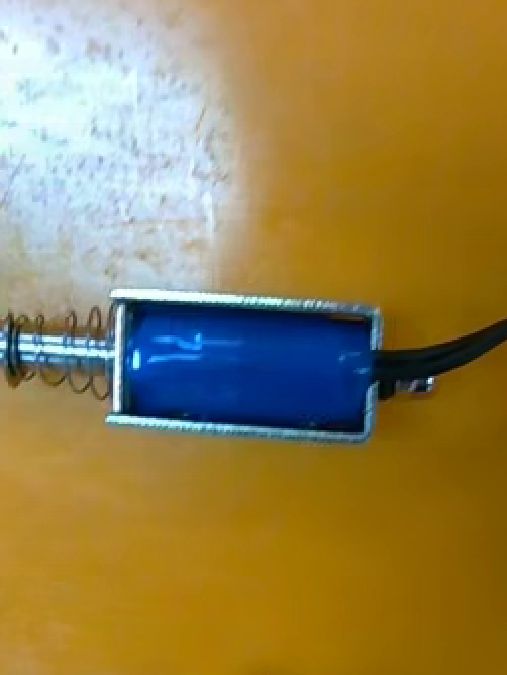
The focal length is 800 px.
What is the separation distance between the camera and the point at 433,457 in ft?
0.34

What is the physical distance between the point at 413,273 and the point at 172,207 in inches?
1.21

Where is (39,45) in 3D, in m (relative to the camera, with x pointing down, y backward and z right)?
(-0.034, -0.098, -0.025)

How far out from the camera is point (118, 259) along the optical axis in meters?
0.10

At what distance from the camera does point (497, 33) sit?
3.84 inches

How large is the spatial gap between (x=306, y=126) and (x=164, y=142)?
0.02 metres

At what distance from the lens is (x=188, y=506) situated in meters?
0.10

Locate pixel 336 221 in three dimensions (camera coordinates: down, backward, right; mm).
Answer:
(-14, -100, 10)

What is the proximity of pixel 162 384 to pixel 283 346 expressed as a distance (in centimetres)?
1.4

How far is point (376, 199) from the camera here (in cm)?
10.0

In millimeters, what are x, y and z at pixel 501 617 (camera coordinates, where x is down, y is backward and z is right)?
(39, -105, 34)

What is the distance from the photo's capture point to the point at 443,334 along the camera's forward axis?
0.10m

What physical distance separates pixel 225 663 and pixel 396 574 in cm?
2.7

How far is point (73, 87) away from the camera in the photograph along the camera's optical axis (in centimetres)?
9.8

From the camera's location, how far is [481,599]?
0.343 feet

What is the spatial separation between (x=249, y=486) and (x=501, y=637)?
0.04 meters

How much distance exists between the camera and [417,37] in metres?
0.10

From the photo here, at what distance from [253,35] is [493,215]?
0.118ft
